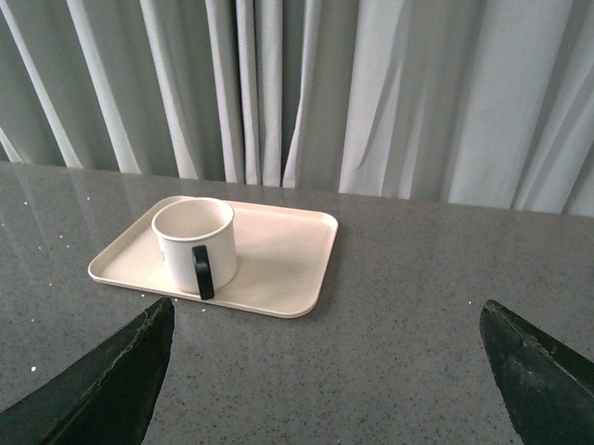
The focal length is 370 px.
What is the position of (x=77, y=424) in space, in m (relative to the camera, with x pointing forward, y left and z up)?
(0.062, 0.037, -0.033)

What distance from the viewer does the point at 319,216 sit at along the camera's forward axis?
59.7cm

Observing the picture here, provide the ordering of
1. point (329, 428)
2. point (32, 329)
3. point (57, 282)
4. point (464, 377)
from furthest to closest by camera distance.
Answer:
1. point (57, 282)
2. point (32, 329)
3. point (464, 377)
4. point (329, 428)

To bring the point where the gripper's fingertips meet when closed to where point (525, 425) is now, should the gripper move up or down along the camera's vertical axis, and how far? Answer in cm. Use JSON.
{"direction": "down", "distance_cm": 2.2}

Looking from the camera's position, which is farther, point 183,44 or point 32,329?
point 183,44

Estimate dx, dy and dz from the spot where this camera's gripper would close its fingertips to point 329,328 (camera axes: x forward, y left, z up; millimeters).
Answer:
(306, -27, -90)

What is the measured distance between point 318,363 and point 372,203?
0.353 m

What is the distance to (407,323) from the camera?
16.22 inches

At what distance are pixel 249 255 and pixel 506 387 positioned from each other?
449mm

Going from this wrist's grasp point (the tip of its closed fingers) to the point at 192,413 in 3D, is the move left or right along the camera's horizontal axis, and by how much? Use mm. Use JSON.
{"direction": "left", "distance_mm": 101}

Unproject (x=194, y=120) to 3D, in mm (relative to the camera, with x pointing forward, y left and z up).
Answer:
(695, 194, 202)

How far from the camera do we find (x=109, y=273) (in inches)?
19.23

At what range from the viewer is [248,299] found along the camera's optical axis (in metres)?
0.445

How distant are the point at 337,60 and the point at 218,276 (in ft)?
1.219

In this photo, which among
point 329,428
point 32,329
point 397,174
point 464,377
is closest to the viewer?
point 329,428

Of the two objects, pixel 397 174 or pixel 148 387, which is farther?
pixel 397 174

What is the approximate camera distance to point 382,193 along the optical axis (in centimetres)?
65.7

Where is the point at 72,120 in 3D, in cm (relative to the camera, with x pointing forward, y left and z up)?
(75.7, 46.4, 21.9)

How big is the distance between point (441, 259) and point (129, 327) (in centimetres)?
49.1

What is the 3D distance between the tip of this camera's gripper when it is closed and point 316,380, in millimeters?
281

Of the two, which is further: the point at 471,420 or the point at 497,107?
the point at 497,107

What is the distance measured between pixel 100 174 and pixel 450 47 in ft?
2.293

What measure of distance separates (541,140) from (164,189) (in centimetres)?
64.5

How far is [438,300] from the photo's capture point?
442 millimetres

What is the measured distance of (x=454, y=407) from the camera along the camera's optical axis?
0.326 meters

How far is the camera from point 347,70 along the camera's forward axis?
1.881 feet

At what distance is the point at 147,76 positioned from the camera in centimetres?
67.4
